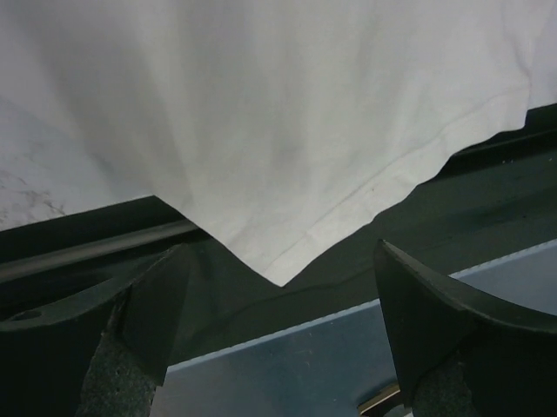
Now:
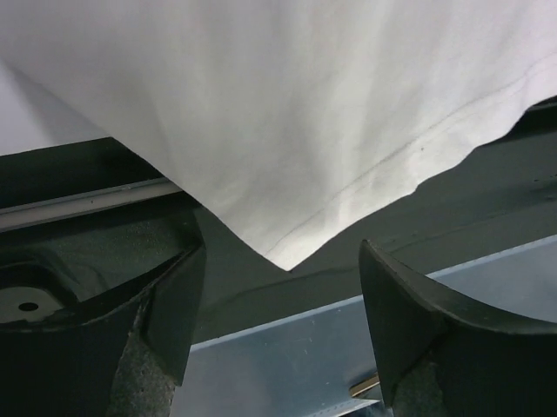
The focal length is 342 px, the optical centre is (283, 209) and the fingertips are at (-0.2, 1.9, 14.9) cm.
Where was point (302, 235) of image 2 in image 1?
[290, 257]
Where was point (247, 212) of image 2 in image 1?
[246, 241]
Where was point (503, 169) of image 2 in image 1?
[447, 199]
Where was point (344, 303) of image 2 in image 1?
[336, 316]
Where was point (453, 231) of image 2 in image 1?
[418, 251]
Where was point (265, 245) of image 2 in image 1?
[261, 266]
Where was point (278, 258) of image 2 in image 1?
[272, 276]
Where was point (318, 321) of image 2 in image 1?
[315, 333]
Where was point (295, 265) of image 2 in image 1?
[287, 282]
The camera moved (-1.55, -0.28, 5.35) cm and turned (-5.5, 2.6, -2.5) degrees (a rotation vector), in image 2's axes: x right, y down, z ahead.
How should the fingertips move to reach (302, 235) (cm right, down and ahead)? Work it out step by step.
Same point in image 1: (290, 257)
Lens distortion: small
With the camera's turn undone = (290, 257) rotated by (5.5, -2.6, 2.5) degrees = (273, 224)
Disparity in x = 273 - 302 = -29 px
Pixels from centre = 273 - 283 = -10 px
Depth = (focal length * move right - pixels from centre * move ahead) / disparity = (342 * (-1.55) - (-10) * 5.35) / (-29) = (-530.1 - (-53.5)) / (-29) = -476.6 / (-29) = 16.4 cm
Right of the camera = (x - centre x) * depth / focal length = (302 - 283) * 16.4 / 342 = 0.9 cm
Down from the camera = (y - centre y) * depth / focal length = (235 - 209) * 16.4 / 342 = 1.2 cm
From the fingertips = (right, down, depth) - fingertips = (0.9, 1.2, 16.4) - (-0.2, 1.9, 14.9) = (1.1, -0.7, 1.5) cm
Between the fingers? maybe
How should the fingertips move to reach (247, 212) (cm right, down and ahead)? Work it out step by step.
Same point in image 1: (246, 241)
Lens distortion: small
With the camera's turn undone = (246, 241) rotated by (5.5, -2.6, 2.5) degrees = (230, 206)
Disparity in x = 230 - 247 = -17 px
Pixels from centre = 230 - 283 = -53 px
Depth = (focal length * move right - pixels from centre * move ahead) / disparity = (342 * (-1.55) - (-53) * 5.35) / (-17) = (-530.1 - (-283.55)) / (-17) = -246.55 / (-17) = 14.5 cm
Right of the camera = (x - centre x) * depth / focal length = (247 - 283) * 14.5 / 342 = -1.5 cm
Down from the camera = (y - centre y) * depth / focal length = (212 - 209) * 14.5 / 342 = 0.1 cm
From the fingertips = (right, down, depth) - fingertips = (-1.5, 0.1, 14.5) - (-0.2, 1.9, 14.9) = (-1.3, -1.8, -0.4) cm
Between the fingers? maybe
